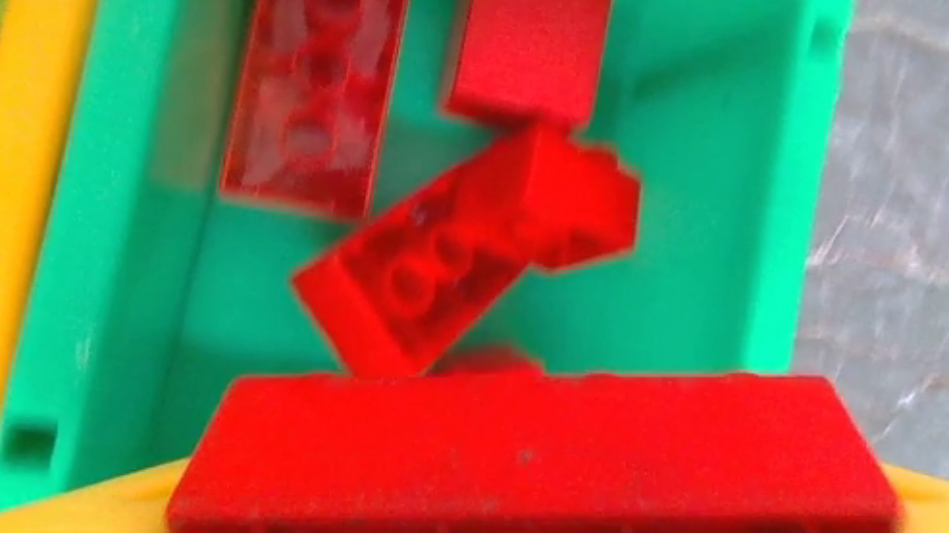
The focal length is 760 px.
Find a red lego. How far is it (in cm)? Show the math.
Location: (532, 510)
Opposite edges: (168, 519), (897, 519)
Span in the image = 897 - 168 = 729 px
Physical span ≈ 6.1 cm
Distance from the camera = focal length · physical span / span in the image = 760 · 6.1 / 729 = 6.4 cm
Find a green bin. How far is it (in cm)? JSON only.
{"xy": [759, 112], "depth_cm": 14.4}
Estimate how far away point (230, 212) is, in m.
0.180
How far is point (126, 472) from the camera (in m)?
0.148
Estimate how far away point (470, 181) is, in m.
0.176
